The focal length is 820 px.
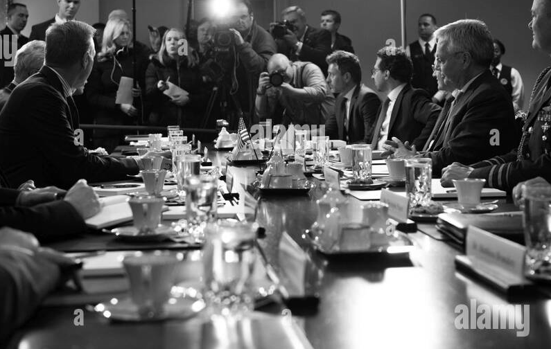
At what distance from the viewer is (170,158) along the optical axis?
11.7ft

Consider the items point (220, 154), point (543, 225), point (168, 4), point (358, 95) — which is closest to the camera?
point (543, 225)

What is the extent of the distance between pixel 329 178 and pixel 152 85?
574 centimetres

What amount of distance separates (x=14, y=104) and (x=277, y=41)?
590cm

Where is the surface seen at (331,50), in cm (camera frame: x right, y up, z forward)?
(65, 144, 948)

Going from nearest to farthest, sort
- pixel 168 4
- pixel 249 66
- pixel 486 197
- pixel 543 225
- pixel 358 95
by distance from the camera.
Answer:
1. pixel 543 225
2. pixel 486 197
3. pixel 358 95
4. pixel 249 66
5. pixel 168 4

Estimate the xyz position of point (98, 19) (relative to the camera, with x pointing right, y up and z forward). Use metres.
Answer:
(-2.11, 1.86, 9.83)

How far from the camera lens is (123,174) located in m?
3.29

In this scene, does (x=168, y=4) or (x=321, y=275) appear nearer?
(x=321, y=275)

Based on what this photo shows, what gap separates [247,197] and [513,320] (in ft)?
4.02

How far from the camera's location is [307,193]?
2.58m

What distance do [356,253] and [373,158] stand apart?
8.39ft

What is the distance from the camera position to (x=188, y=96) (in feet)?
25.1

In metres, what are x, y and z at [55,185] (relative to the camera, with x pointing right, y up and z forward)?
(-0.85, -0.04, 3.18)

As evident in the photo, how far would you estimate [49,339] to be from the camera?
1.00m

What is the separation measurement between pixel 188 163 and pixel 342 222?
0.64 m

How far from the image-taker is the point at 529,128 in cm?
310

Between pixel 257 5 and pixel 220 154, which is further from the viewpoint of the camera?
pixel 257 5

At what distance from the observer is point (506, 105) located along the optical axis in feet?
12.3

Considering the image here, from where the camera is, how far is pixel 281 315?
1.14 m

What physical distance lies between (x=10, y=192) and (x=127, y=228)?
23.0 inches

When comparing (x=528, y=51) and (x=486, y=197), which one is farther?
(x=528, y=51)

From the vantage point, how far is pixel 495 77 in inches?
151
